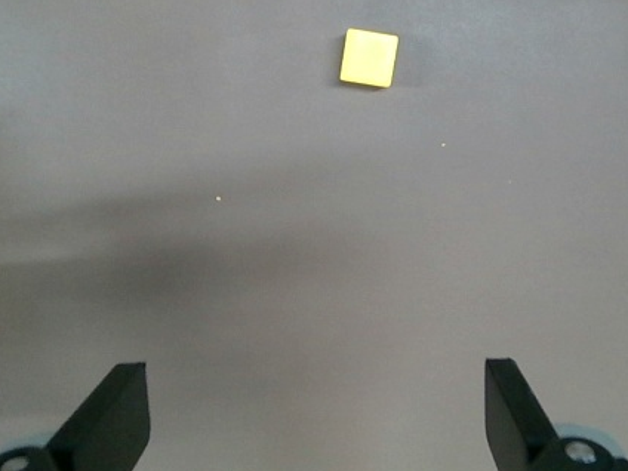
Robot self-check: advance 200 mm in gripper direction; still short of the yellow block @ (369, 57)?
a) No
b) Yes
b
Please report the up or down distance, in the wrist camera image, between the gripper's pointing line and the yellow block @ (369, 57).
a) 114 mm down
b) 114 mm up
b
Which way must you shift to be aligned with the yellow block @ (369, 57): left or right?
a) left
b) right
b
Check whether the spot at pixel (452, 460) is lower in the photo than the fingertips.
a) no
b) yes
b
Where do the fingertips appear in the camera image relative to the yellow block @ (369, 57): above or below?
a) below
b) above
a
